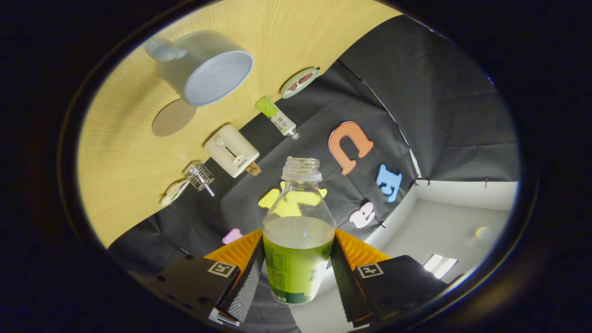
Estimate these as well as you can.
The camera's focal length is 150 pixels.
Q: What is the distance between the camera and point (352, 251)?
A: ~3.6 inches.
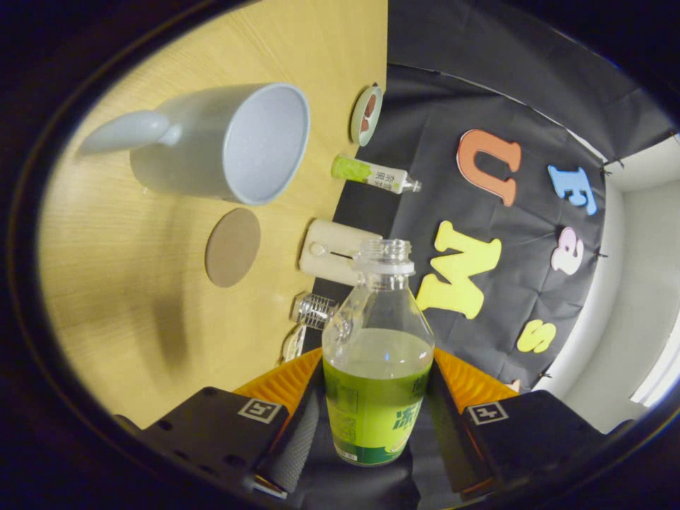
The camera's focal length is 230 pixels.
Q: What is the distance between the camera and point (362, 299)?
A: ~4.6 inches.
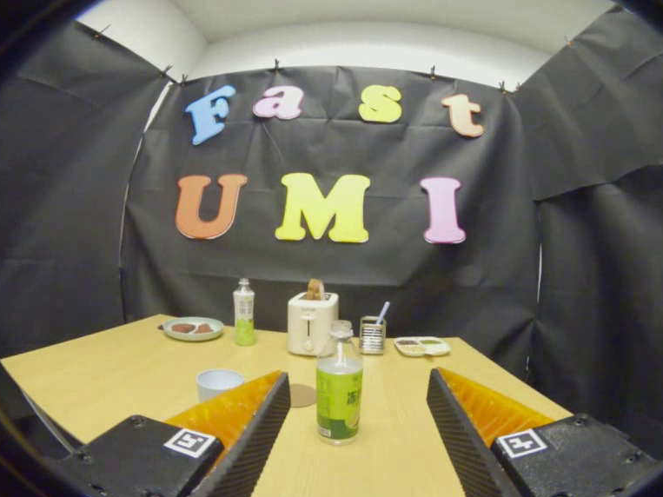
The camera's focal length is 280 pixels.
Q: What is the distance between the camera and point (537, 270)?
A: ~35.6 inches.
